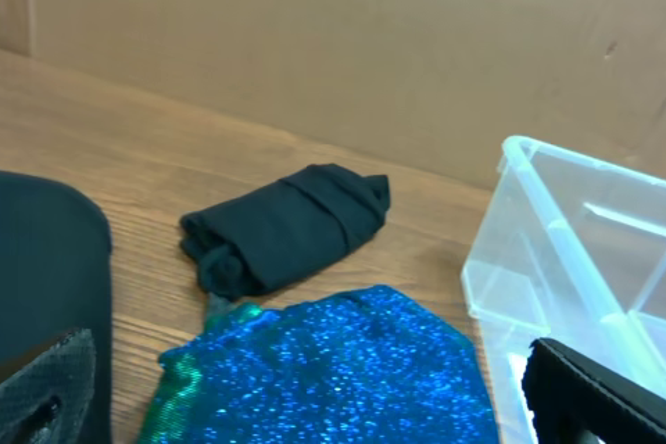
Input: The container at (644, 228) stays put while the glittery blue cloth at (344, 368) is moved to it. Is that move closer to the camera or farther from the camera?
Output: farther
Input: Which way in the image should the gripper move, vertically, to close in on the glittery blue cloth at (344, 368)? Reply with up or down.
Output: down
Input: relative to the glittery blue cloth at (344, 368), is the container at (644, 228) left or right in the picture?
Output: right
Input: Starting at the container at (644, 228) in the picture, would you move down or up to reach the glittery blue cloth at (344, 368)?
Output: down
